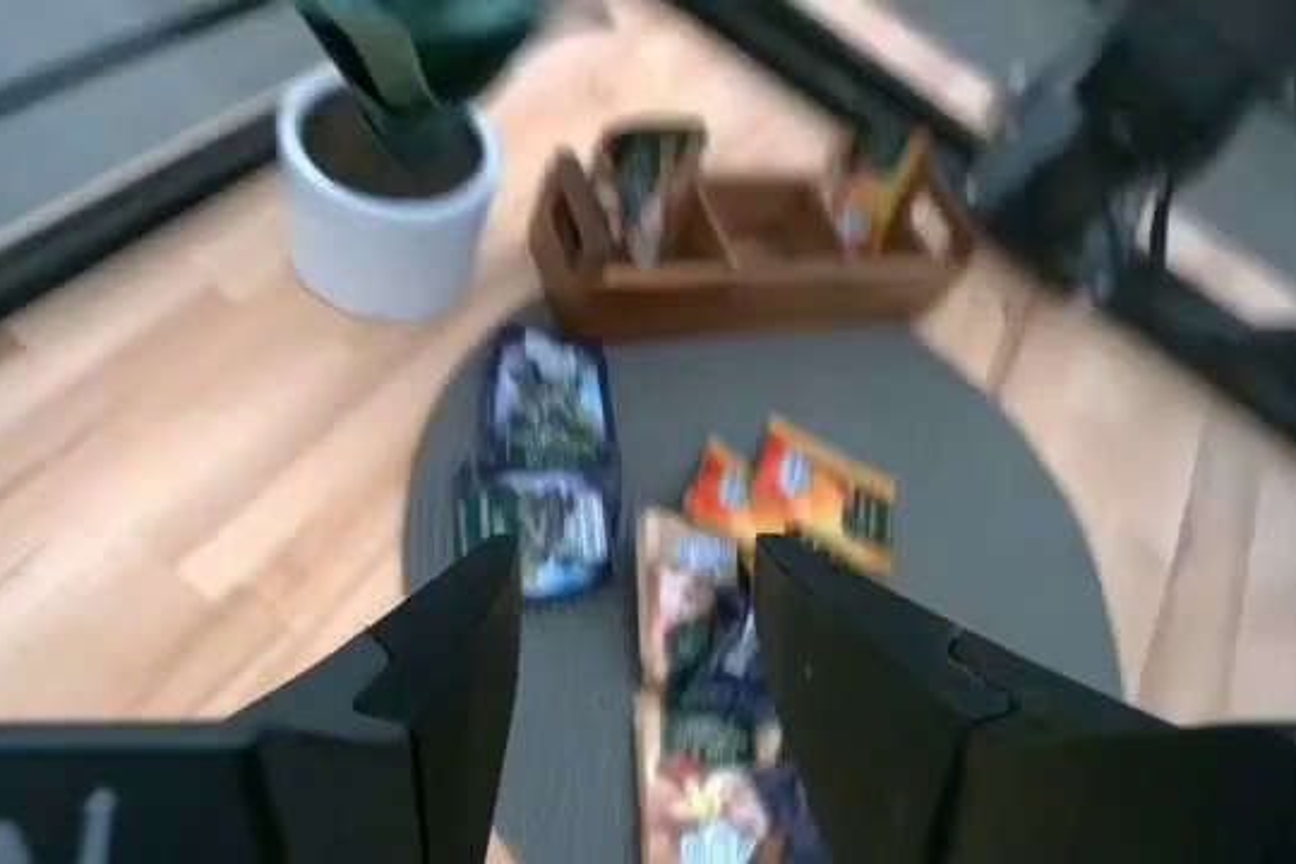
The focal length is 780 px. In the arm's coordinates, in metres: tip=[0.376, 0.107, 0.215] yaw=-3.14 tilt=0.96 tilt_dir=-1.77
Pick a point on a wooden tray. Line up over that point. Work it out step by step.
Wooden tray: at (759, 272)
Where the gripper would land: (436, 807)
Offset right in the picture ≈ 0.132 m
Offset up in the picture ≈ 0.248 m
Picture right, in the arm's axes = (cos(yaw), sin(yaw)) = (cos(-3.14), sin(-3.14)) = (-1.000, -0.002)
Picture up, in the arm's axes = (-sin(yaw), cos(yaw)) = (0.002, -1.000)
Move = offset right × picture right + offset up × picture up = 0.132 × (-1.000, -0.002) + 0.248 × (0.002, -1.000) = (-0.132, -0.248) m
Goal = tip + move = (0.376, 0.107) + (-0.132, -0.248) = (0.244, -0.141) m
Distance to move = √((-0.132)² + (-0.248)²) = 0.281 m
Lined up already (within 0.02 m)? 0.281 ≥ 0.02, so no
